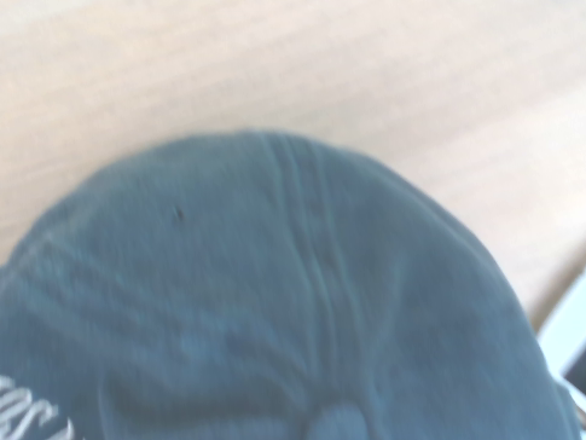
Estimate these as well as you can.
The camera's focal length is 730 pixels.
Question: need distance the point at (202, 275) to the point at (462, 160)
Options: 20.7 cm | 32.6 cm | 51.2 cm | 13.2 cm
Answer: 13.2 cm

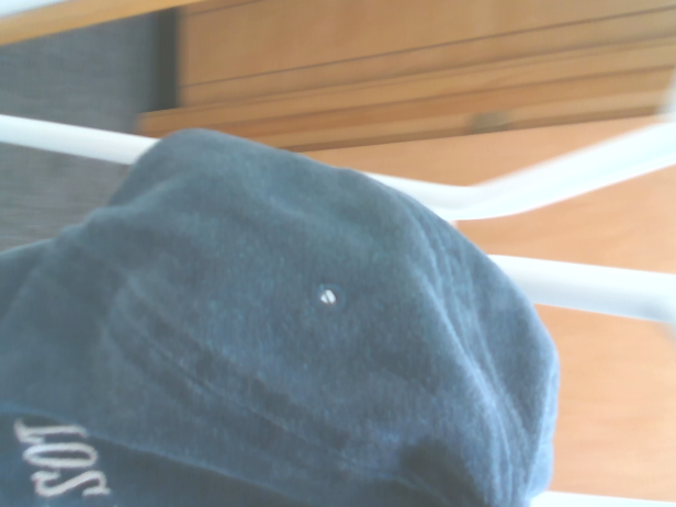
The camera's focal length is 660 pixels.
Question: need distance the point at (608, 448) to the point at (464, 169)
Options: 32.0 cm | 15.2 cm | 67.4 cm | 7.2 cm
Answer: 67.4 cm

